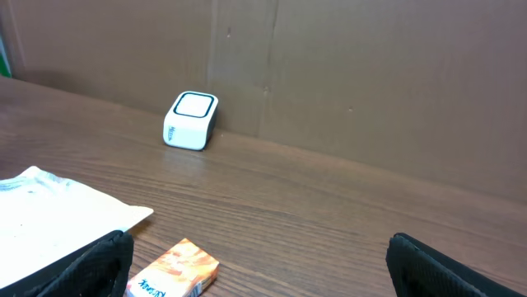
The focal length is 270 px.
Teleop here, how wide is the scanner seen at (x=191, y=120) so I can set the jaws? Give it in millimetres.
97 mm
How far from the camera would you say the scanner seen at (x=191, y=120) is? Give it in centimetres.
53.3 cm
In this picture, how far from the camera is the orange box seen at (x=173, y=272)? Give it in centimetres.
25.7 cm
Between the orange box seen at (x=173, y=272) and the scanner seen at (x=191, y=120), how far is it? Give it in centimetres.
33.1 cm
